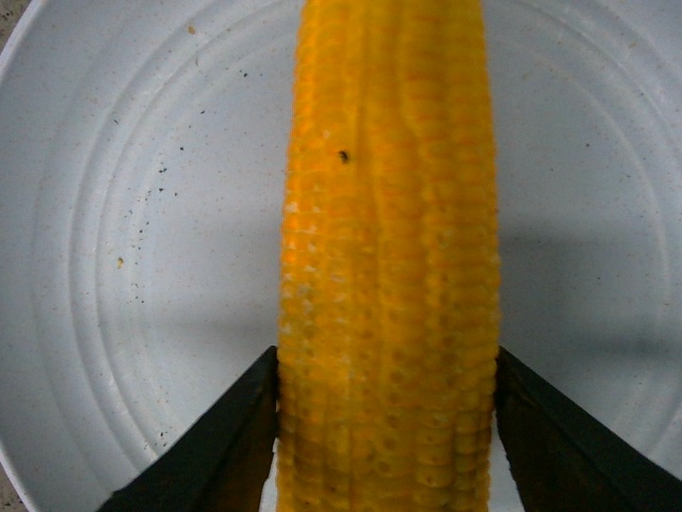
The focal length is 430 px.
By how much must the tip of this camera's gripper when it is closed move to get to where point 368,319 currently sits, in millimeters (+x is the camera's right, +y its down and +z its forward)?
(-3, -12, -26)

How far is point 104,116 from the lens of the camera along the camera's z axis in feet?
0.379

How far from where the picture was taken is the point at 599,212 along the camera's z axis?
4.53 inches

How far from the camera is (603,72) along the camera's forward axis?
0.359ft

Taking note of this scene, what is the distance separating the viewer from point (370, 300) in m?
0.074

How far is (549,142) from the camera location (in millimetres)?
114

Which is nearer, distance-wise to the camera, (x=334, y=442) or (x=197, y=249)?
(x=334, y=442)

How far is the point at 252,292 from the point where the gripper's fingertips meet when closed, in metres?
0.045

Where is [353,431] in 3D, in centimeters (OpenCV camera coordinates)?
(0.2, 3.1, 7.7)

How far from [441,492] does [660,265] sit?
0.290 ft

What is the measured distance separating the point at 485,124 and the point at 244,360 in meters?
0.093

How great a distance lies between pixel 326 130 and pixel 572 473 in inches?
2.83

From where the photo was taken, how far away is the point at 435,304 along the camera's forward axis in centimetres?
7.4

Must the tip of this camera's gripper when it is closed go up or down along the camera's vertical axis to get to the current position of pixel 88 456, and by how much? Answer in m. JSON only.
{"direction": "down", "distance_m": 0.036}

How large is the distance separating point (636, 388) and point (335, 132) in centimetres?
11.3

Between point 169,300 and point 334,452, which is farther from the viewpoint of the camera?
point 169,300

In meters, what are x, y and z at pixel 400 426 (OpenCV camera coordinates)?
(0.010, 0.029, 0.075)

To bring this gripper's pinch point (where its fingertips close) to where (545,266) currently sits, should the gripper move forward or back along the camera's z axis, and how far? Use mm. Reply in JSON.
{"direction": "forward", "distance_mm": 18}

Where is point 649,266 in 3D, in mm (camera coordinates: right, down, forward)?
(84, 1, 115)

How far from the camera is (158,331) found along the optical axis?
0.424 feet

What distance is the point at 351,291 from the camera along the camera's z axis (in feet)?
0.245

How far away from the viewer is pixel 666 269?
4.52 inches

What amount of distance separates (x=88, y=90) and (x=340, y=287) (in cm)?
9.0

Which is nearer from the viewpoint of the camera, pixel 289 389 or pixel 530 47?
pixel 289 389
